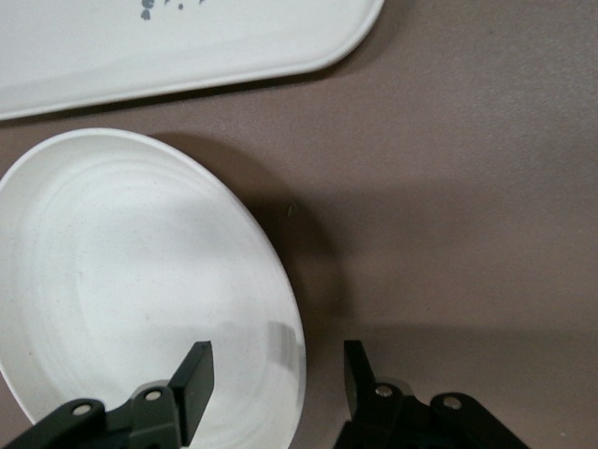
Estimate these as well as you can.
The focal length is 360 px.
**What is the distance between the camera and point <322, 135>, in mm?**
It's roughly 155 mm from the lens.

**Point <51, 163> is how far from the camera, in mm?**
Around 178 mm.

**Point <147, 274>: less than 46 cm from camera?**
yep

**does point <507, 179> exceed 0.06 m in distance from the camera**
yep

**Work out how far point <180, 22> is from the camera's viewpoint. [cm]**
Depth: 16.4 cm.

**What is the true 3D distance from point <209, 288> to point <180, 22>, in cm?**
Looks like 12.6 cm.

